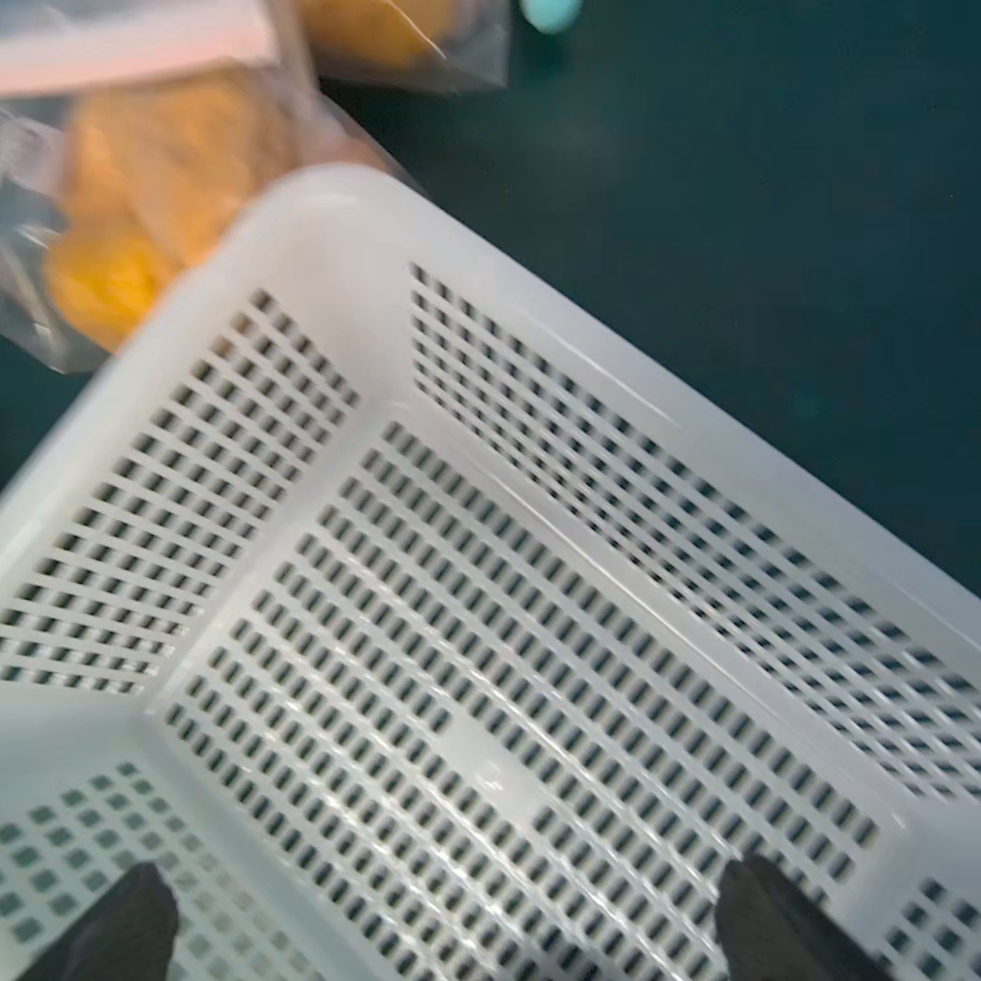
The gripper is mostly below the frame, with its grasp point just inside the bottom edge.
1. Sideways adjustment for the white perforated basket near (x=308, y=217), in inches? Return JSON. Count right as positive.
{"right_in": -1.8}
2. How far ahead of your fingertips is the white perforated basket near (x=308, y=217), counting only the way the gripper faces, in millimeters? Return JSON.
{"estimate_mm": 188}
